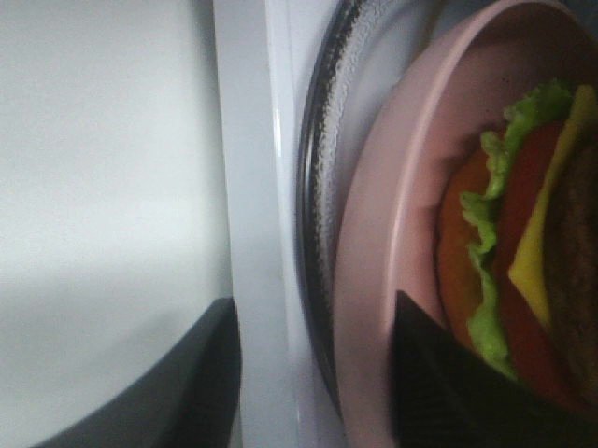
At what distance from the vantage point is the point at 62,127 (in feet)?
0.495

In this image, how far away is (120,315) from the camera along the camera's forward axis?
159 millimetres

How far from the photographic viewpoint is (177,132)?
0.574 feet

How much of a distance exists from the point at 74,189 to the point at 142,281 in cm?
3.8

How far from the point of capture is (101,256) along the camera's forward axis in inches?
6.15

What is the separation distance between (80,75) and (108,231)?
5.3 centimetres

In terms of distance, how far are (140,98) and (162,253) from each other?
56 millimetres

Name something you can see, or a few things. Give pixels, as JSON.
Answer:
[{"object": "pink plate", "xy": [392, 233]}]

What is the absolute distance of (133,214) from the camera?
0.163 meters

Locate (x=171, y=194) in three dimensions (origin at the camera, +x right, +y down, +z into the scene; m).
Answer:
(-0.047, -0.005, 0.172)

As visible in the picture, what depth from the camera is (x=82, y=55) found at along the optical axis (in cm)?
15.6

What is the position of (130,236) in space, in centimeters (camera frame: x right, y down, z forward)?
(-5.8, 1.0, 16.2)

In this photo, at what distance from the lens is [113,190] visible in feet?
0.524

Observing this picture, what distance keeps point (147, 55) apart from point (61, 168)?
5.1cm

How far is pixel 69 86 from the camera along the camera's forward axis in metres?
0.153
